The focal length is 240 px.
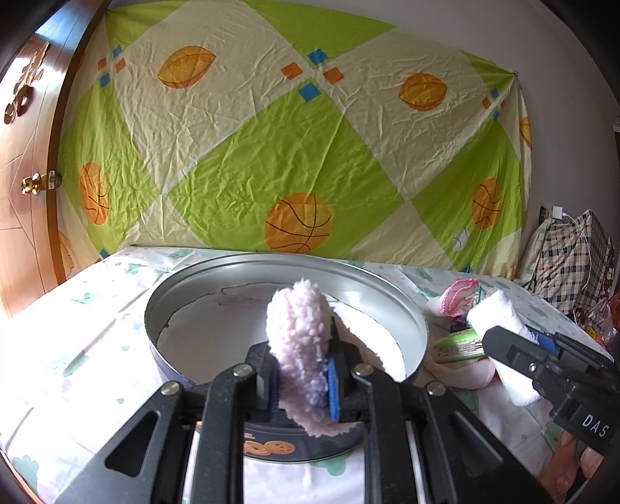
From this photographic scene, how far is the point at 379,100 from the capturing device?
1.336ft

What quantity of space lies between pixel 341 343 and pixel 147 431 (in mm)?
80

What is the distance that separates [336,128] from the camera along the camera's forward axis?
1.404 feet

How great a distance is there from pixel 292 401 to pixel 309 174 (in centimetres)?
44.8

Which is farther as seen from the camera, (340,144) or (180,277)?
(340,144)

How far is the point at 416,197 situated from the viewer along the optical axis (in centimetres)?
50.3

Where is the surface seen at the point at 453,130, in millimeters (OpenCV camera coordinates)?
(377, -340, 435)

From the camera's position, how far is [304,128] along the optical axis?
424mm

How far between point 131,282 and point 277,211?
1.053 feet

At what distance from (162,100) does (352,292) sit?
0.560m

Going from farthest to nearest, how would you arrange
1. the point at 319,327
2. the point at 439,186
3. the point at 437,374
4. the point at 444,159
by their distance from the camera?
the point at 439,186
the point at 444,159
the point at 437,374
the point at 319,327

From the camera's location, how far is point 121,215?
45.0cm

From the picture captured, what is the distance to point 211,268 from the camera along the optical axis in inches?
11.88

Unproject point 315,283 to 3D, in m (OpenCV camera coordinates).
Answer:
(0.018, 0.027, 0.348)

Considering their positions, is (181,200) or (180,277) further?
(181,200)

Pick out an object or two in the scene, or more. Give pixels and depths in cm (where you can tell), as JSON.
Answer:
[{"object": "bed", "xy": [78, 310]}, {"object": "round metal tin", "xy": [411, 314], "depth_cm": 22.3}]

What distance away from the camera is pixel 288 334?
0.280 ft

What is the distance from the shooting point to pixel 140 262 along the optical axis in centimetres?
41.7
